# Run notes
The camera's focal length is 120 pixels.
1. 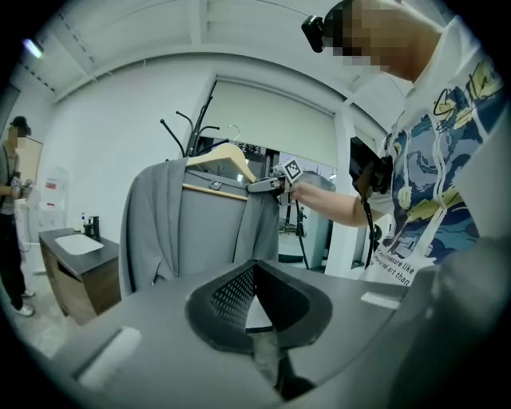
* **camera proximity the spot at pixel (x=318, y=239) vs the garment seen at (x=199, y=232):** the garment seen at (x=199, y=232)
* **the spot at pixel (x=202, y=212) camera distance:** 31.5 cm
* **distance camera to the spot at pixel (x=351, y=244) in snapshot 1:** 101.8 cm
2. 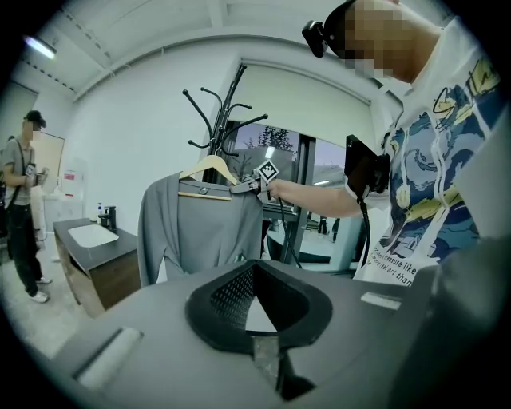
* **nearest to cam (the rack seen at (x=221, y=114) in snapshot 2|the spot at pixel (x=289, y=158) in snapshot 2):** the rack seen at (x=221, y=114) in snapshot 2
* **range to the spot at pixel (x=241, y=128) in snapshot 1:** 98.6 cm
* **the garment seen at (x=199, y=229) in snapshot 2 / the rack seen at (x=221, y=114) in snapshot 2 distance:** 49.6 cm
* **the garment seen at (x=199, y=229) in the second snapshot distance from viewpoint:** 41.6 cm
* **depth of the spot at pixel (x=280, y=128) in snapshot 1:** 105.4 cm
